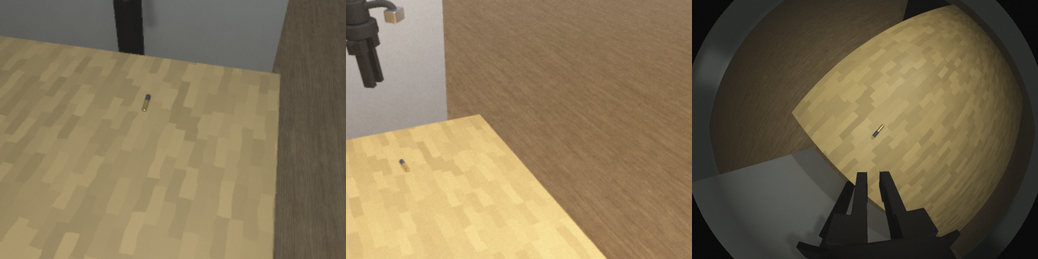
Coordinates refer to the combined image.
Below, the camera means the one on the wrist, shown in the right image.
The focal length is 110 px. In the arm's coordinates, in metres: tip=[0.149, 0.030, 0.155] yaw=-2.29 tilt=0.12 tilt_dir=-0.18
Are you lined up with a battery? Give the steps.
Battery: at (878, 130)
Spot straight below the gripper: (872, 151)
Gap right in the image ≈ 0.017 m
Gap up in the image ≈ 0.063 m
Image right, in the arm's axes = (cos(yaw), sin(yaw)) = (cos(-2.29), sin(-2.29)) = (-0.659, -0.752)
Image up, in the arm's axes = (-sin(yaw), cos(yaw)) = (0.752, -0.659)
Move = gap right * image right + gap up * image up = 0.017 * (-0.659, -0.752) + 0.063 * (0.752, -0.659) = (0.036, -0.054) m
Goal = tip + move = (0.149, 0.030) + (0.036, -0.054) = (0.185, -0.024) m
Distance to move = sqrt(0.036^2 + (-0.054)^2) = 0.065 m
Lined up (within 0.02 m)? 0.065 >= 0.02, so no
